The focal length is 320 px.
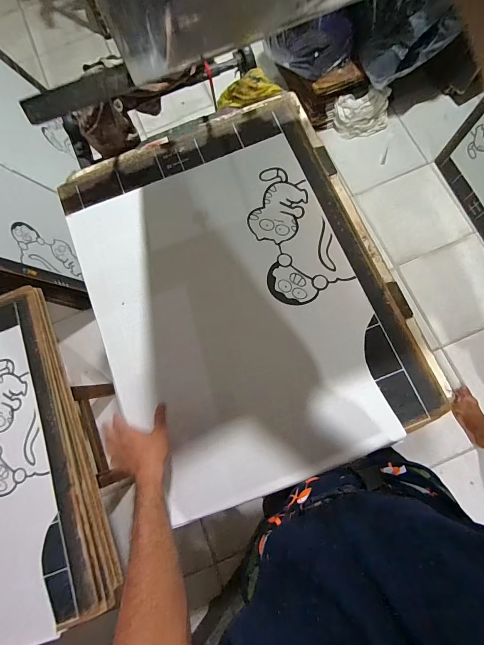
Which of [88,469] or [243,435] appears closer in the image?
[243,435]

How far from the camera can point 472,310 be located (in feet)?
4.550

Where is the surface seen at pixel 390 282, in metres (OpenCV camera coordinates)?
(0.313, -0.084, 0.668)

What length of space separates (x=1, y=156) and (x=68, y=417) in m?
1.012

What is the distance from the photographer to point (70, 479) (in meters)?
0.765

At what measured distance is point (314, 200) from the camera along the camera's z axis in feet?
2.344

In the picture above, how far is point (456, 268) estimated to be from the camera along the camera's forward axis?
4.694ft

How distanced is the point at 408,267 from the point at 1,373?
154.8 cm

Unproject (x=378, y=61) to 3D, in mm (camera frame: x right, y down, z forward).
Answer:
(592, -1133, 1380)

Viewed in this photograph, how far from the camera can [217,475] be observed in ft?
1.993

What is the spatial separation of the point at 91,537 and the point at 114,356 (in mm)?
438

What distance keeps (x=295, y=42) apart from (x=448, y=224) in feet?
3.361

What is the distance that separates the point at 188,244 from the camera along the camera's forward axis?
71.7 cm

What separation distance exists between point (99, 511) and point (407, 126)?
6.426 feet

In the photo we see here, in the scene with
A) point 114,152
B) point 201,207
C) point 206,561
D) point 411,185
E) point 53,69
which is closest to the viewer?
point 201,207

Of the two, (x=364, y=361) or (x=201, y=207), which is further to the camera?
(x=201, y=207)

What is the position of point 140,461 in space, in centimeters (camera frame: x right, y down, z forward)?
(-15.7, 21.6, 49.7)

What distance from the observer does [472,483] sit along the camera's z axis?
1247 mm

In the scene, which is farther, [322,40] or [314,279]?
[322,40]

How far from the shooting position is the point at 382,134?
1522mm

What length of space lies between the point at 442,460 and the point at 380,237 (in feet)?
3.291

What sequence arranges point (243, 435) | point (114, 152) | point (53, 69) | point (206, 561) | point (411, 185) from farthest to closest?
point (53, 69), point (411, 185), point (206, 561), point (114, 152), point (243, 435)

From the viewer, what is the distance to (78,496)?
2.498 ft
